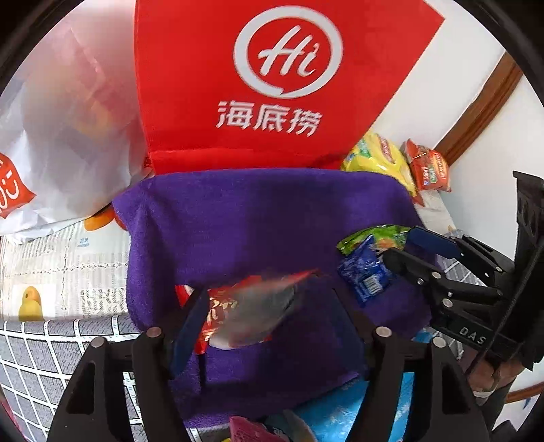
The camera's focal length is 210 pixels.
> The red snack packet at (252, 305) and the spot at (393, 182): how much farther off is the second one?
12.1 centimeters
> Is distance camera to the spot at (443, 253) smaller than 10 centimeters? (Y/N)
N
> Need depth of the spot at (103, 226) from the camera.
16.9 centimeters
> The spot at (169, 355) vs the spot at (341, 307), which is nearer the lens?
the spot at (169, 355)
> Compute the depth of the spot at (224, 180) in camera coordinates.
19.2 centimeters
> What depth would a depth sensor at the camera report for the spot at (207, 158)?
19.0 centimeters
